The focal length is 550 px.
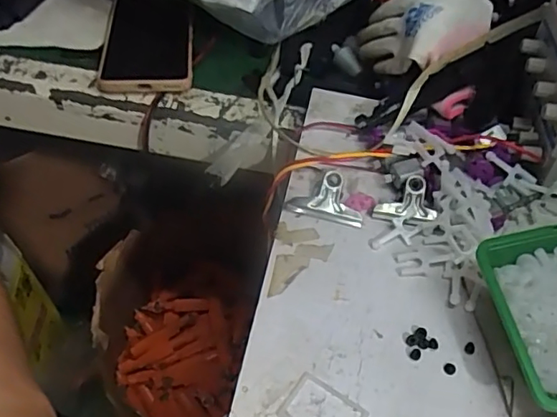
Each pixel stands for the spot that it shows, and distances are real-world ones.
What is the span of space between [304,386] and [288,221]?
0.123 metres

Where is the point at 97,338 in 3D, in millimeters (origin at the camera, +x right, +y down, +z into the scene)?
(-222, 162, 692)

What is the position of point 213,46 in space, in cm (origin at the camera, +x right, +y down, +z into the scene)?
(-6.3, -16.0, 57.9)

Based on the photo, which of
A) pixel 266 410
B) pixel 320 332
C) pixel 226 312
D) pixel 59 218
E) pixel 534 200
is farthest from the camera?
pixel 59 218

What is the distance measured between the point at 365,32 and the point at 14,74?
0.312 m

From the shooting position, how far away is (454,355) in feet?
1.088

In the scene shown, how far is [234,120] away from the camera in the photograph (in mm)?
490

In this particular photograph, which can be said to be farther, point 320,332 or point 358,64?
point 358,64

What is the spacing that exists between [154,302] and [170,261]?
68mm

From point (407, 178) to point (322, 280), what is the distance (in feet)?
0.333

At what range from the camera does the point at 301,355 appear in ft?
1.087

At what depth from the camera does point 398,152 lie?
0.406 meters

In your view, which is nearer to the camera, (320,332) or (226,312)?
(320,332)

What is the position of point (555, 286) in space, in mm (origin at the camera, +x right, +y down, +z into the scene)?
(172, 48, 325)

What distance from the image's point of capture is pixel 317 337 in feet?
1.112

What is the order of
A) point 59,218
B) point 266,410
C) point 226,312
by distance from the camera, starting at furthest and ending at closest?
point 59,218
point 226,312
point 266,410

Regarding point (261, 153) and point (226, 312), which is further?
point (226, 312)

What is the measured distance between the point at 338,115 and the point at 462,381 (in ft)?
0.761

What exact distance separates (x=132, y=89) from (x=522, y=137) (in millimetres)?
322

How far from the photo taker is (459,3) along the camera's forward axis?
0.450 metres

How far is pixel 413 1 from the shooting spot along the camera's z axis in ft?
1.523

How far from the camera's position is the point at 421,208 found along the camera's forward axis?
15.53 inches

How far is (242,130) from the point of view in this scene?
481 millimetres
